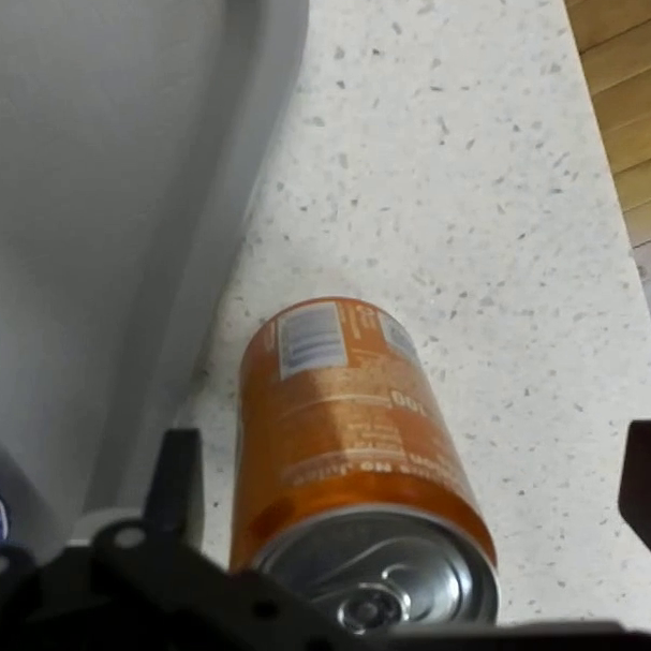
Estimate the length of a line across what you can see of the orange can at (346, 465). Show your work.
True span ≈ 4.9 cm
Edges: (235, 473), (459, 457)
Span in pixels = sqrt((459 - 235)^2 + (473 - 457)^2) = 225 px
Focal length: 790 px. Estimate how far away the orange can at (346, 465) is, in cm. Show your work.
Distance = focal length * true span / span in pixels = 790 * 4.9 / 225 = 17.2 cm
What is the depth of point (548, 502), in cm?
26.7
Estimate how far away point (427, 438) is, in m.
0.17
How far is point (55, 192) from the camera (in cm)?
21.5
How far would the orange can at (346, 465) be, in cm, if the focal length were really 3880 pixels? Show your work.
Distance = focal length * true span / span in pixels = 3880 * 4.9 / 225 = 84.5 cm
